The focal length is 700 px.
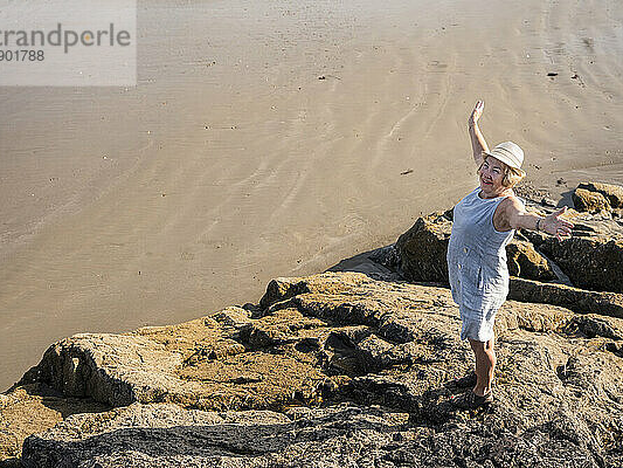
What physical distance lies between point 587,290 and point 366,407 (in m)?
2.38

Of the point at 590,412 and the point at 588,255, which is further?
the point at 588,255

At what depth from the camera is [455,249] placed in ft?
11.1

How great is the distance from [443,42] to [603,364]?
9305 millimetres

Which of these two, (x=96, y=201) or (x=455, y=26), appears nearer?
(x=96, y=201)

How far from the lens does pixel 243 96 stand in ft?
34.0

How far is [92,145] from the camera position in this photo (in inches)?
362

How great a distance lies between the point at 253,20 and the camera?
13.2 meters

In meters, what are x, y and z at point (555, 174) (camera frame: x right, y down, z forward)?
(2.91, -0.70, 8.30)

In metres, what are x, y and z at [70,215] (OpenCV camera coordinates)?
(-2.67, -0.20, 7.74)

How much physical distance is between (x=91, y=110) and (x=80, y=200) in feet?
8.42

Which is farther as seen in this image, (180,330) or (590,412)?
(180,330)

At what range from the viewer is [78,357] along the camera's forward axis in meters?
4.27

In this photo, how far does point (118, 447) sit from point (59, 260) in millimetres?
4289

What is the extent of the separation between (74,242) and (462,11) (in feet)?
31.1

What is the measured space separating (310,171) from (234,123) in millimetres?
1735

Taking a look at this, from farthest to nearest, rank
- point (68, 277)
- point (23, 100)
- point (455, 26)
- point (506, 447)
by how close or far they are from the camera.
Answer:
point (455, 26) > point (23, 100) > point (68, 277) > point (506, 447)

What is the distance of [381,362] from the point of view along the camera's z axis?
3.83 meters

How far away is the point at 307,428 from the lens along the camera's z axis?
3.32 metres

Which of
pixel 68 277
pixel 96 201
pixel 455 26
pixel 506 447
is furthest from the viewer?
pixel 455 26

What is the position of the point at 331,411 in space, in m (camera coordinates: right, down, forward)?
(0.10, 0.88, 3.46)

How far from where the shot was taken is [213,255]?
7038 millimetres

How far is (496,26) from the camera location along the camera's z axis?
42.6 feet
